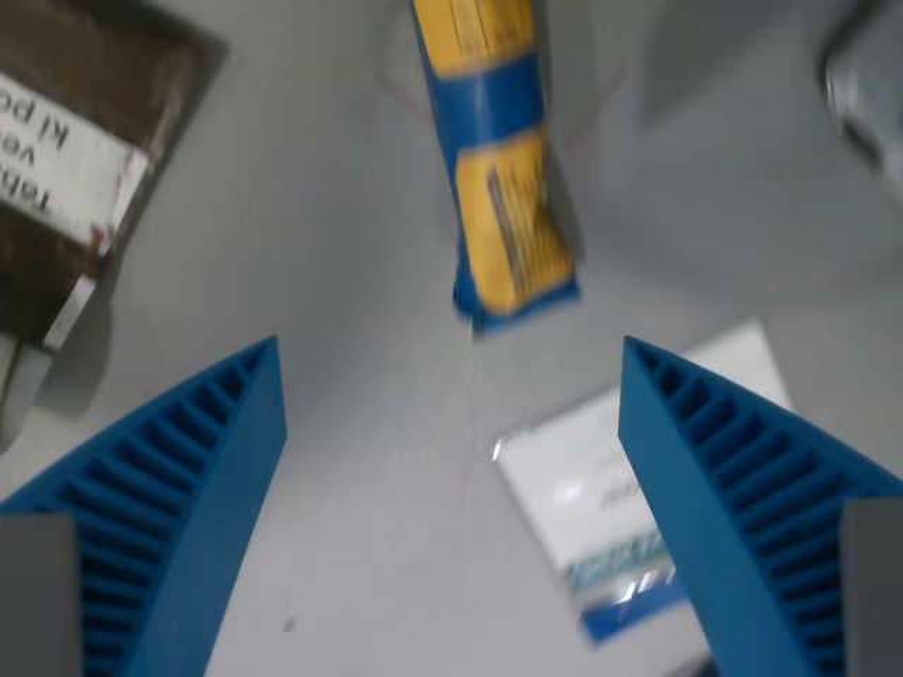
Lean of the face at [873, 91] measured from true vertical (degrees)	81°
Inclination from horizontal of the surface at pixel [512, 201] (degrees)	9°
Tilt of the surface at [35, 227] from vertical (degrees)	71°
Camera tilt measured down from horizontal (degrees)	68°
